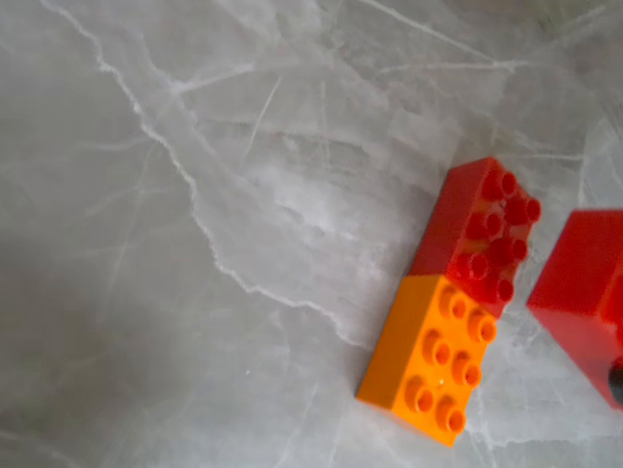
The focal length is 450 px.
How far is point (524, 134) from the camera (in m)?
0.204
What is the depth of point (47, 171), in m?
0.120
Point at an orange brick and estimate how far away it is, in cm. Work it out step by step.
Position in the image: (423, 376)
Edges: (405, 423), (458, 289)
Span in the image = √((458 − 405)² + (423 − 289)²) = 144 px
Real span ≈ 4.6 cm
Distance = focal length × real span / span in the image = 450 × 4.6 / 144 = 14.4 cm
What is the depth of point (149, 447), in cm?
13.3
